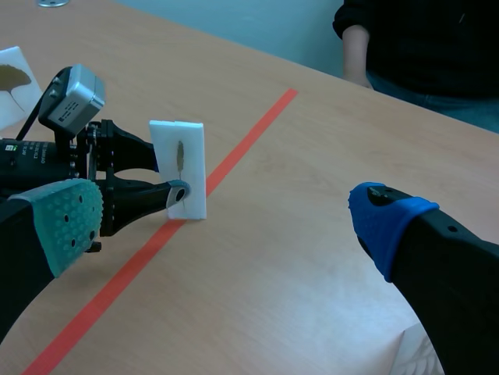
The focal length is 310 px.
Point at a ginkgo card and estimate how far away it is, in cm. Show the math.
Location: (177, 140)
Edges: (159, 170), (204, 168)
Span in pixels = √((204 - 159)² + (170 - 168)²) = 45 px
Real span ≈ 4.6 cm
Depth = focal length · real span / span in pixels = 310 · 4.6 / 45 = 31.7 cm
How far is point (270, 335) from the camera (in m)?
0.31
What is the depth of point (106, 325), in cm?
30.1
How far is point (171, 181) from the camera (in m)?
0.30
